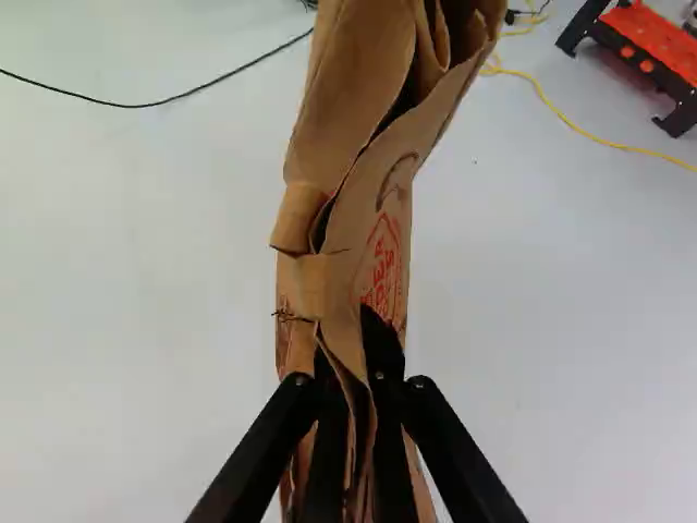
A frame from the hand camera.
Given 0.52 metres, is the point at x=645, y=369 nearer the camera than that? Nope.
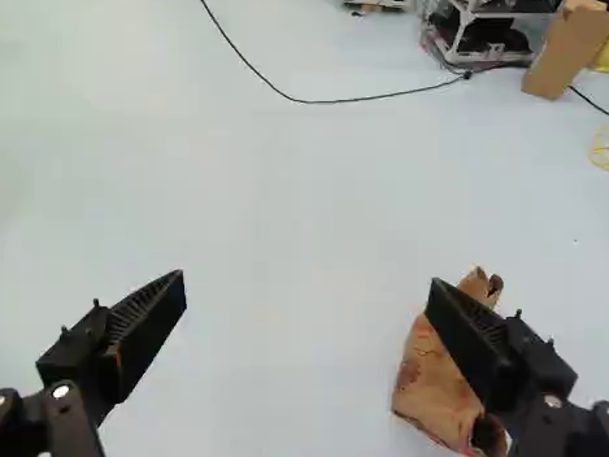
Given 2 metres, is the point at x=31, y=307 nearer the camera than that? Yep.
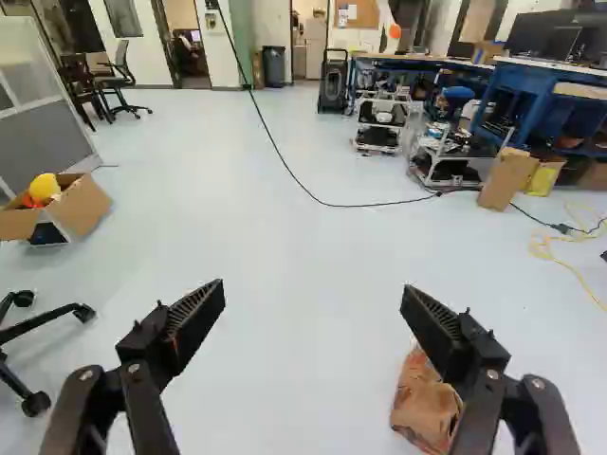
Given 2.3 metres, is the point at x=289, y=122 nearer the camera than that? Nope.
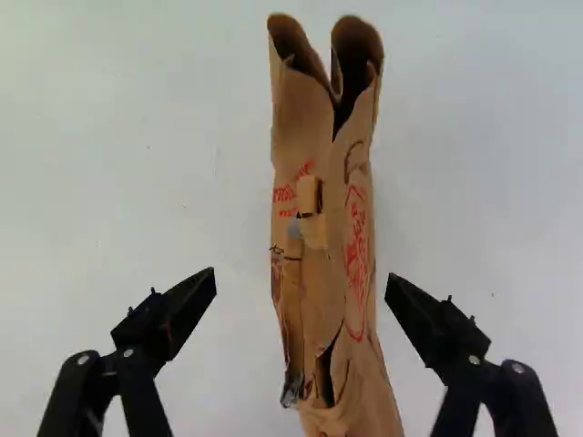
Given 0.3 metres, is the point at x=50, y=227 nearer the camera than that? Nope.
